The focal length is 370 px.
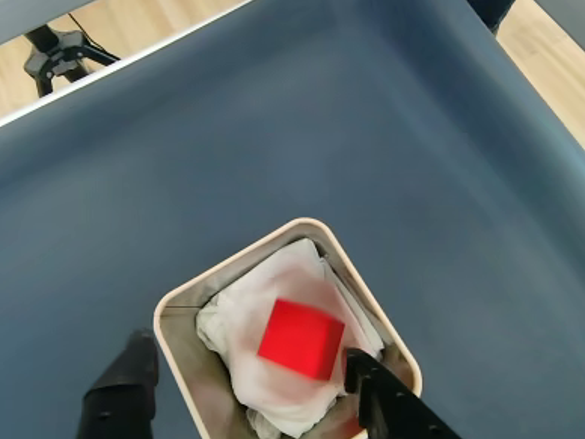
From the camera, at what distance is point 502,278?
0.203 meters

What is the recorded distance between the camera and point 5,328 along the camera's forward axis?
0.198 m

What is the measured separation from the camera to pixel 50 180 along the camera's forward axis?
8.44 inches

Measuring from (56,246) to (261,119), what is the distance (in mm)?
142

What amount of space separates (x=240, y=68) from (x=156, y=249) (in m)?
0.124

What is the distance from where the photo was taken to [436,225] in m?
0.210

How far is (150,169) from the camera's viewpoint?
21.7 cm

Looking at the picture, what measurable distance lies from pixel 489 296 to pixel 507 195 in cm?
5.7

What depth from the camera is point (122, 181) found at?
215 millimetres

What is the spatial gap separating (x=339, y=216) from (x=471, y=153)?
8.4cm

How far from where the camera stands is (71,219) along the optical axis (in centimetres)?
21.1

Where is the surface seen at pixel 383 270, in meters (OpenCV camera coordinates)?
(0.048, 0.027, 0.204)

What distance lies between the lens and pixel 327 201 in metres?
0.213

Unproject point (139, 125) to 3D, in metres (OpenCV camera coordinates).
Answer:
(-0.095, -0.058, 0.221)
